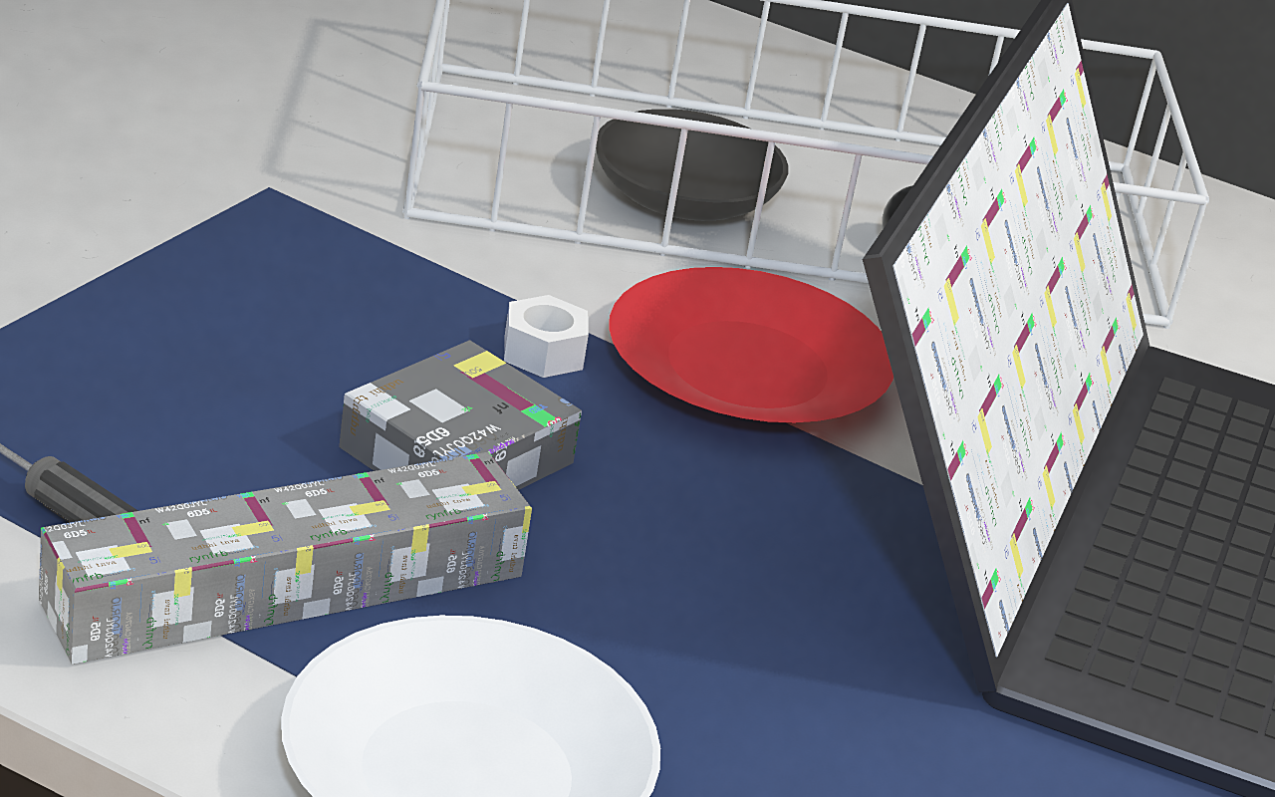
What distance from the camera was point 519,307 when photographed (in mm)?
1269

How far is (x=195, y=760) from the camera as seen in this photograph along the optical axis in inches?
39.14

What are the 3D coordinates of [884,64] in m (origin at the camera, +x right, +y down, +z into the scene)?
(0.153, -0.207, 1.622)

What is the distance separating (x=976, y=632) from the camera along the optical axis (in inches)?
42.32

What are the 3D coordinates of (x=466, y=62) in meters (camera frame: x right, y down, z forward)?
(-0.100, -0.197, 1.537)

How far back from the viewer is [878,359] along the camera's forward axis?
4.227 feet

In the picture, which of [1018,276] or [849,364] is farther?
[849,364]

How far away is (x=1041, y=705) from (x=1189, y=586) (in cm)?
12.4

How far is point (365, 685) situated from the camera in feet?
3.365

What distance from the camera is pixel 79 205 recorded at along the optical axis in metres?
1.331

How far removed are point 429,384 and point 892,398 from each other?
0.245 meters

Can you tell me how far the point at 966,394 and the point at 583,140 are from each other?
0.448 m

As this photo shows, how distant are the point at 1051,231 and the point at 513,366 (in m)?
0.264

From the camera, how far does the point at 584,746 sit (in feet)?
3.348

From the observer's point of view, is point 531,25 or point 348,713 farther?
point 531,25

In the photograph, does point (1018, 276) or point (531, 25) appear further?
point (531, 25)

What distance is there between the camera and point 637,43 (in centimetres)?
159.4
